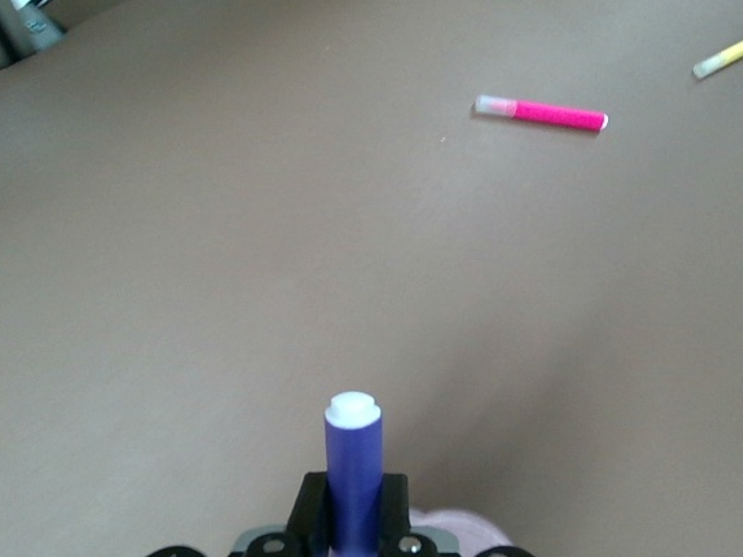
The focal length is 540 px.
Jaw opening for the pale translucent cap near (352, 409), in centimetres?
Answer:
1.0 centimetres
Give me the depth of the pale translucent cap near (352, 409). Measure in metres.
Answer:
0.143 metres
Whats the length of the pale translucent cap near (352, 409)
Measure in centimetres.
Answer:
1.4 centimetres
